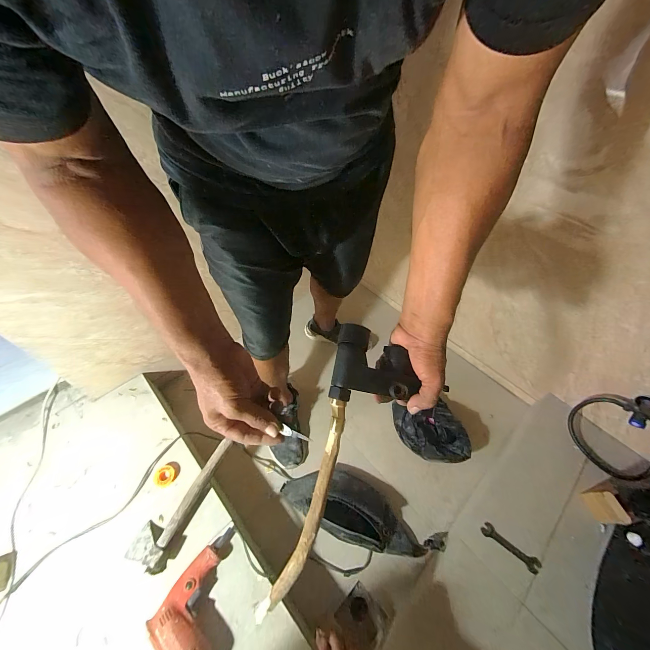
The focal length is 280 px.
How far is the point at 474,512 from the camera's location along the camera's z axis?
0.85 meters

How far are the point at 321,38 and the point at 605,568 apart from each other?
1.19m

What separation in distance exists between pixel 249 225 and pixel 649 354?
104.1 centimetres

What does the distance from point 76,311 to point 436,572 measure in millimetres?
1142

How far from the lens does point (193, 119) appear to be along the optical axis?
0.22m

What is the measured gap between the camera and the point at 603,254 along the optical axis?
2.272ft

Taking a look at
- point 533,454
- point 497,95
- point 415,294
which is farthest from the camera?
point 533,454

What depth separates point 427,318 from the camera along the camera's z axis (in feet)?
1.23

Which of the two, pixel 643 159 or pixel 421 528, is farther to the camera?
pixel 421 528

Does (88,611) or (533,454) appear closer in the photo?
(88,611)

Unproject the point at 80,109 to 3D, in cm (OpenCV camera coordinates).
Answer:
(-19.1, -16.8, 22.1)

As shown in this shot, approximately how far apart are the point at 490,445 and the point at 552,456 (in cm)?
17.4

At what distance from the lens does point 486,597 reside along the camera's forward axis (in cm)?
70.5

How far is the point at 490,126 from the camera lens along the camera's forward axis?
0.862ft

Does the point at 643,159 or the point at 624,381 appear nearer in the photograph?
the point at 643,159

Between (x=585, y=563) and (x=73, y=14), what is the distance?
1.24 m

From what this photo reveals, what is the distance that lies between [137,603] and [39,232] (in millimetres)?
817

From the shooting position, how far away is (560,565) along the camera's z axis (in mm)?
715

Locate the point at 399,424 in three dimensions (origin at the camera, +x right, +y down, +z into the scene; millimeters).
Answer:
(267, 356, 1015)

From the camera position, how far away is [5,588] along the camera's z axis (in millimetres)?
624

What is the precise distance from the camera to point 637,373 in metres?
0.78

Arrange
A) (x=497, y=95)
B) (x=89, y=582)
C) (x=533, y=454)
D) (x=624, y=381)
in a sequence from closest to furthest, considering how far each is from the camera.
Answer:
1. (x=497, y=95)
2. (x=89, y=582)
3. (x=624, y=381)
4. (x=533, y=454)

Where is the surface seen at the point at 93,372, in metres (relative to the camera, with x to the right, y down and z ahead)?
(-0.689, 0.141, 0.841)
